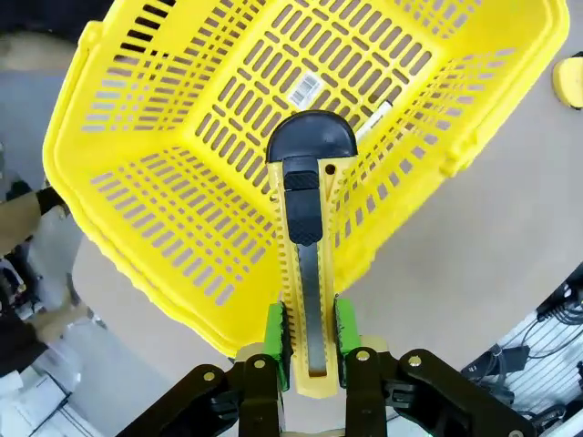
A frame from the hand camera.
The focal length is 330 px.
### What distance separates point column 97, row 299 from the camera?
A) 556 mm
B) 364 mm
A) 556 mm

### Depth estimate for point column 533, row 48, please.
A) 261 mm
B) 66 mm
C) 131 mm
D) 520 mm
C) 131 mm

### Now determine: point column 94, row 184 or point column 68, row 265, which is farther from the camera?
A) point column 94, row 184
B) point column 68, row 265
B) point column 68, row 265

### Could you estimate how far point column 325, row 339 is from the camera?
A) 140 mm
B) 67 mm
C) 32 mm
A) 140 mm

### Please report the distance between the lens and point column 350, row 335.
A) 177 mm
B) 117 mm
B) 117 mm

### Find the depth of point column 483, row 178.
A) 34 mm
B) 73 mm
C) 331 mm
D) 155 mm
C) 331 mm

